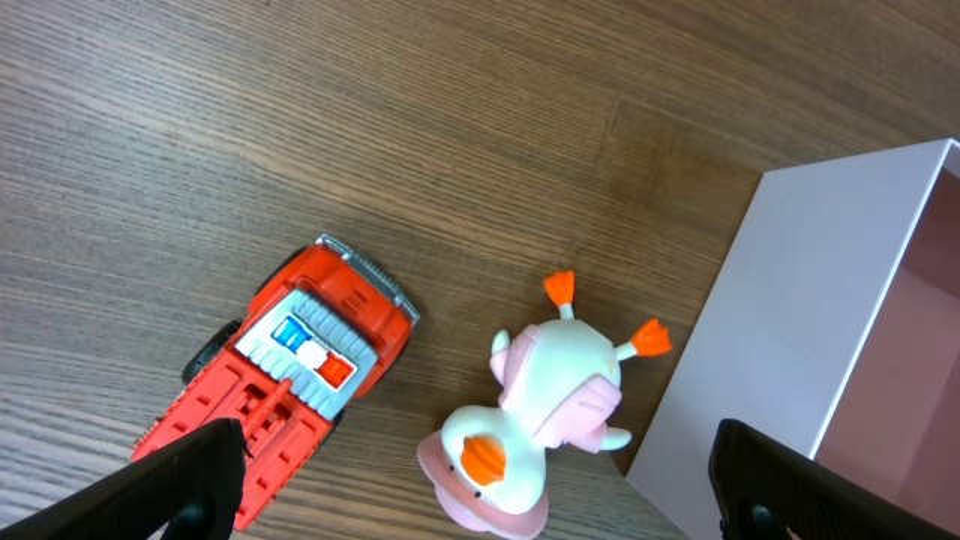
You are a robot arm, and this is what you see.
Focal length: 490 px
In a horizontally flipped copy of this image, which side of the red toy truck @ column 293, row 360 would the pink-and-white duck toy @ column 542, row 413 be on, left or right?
Left.
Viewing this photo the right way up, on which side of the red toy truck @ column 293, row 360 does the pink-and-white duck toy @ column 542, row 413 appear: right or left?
Right.
